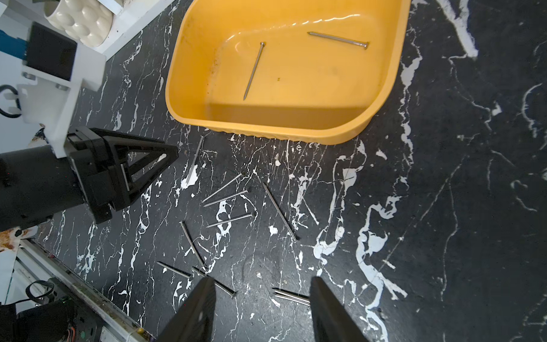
pixel 49,322 depth from viewpoint (inches) ... 13
pixel 50,181 or pixel 385,25 farther away ... pixel 385,25
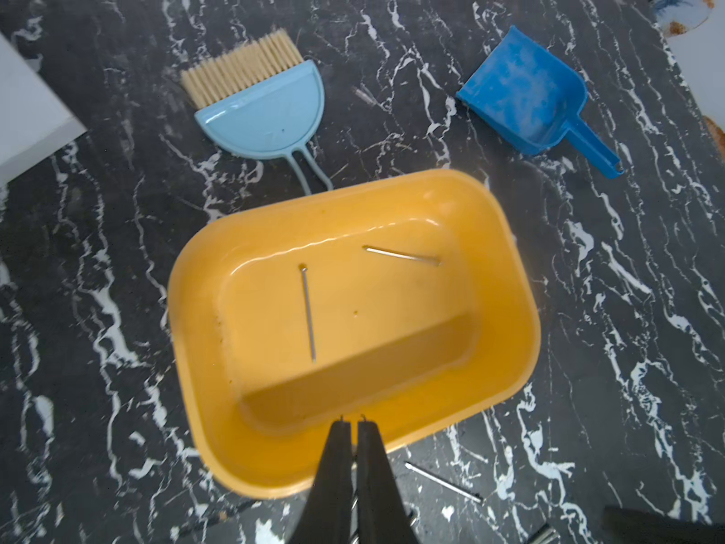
pixel 323,25 depth from viewpoint (inches) ... 12
pixel 162,251 or pixel 576,215 farther away ... pixel 576,215
